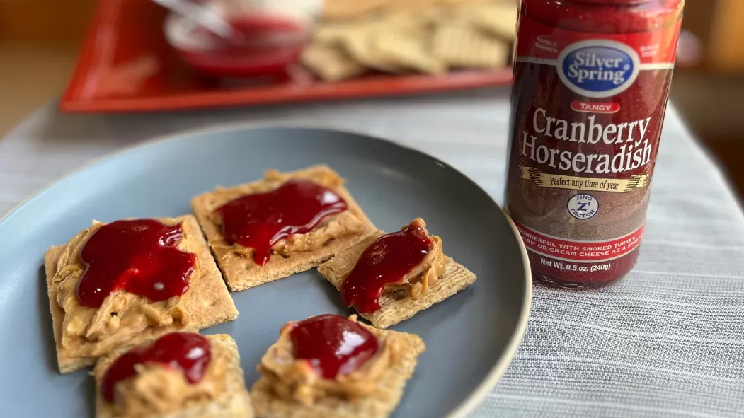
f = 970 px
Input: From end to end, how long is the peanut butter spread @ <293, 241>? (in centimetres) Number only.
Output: 5.9
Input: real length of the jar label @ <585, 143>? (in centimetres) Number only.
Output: 8.6
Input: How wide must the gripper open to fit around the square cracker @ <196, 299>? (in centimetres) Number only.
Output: 6.4
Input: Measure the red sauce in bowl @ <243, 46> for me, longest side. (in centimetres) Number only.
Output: 7.2
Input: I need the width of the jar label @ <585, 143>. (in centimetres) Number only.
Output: 5.1
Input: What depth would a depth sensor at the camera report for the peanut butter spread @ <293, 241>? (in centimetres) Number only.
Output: 37.6
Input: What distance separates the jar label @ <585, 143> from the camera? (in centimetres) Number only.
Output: 33.2
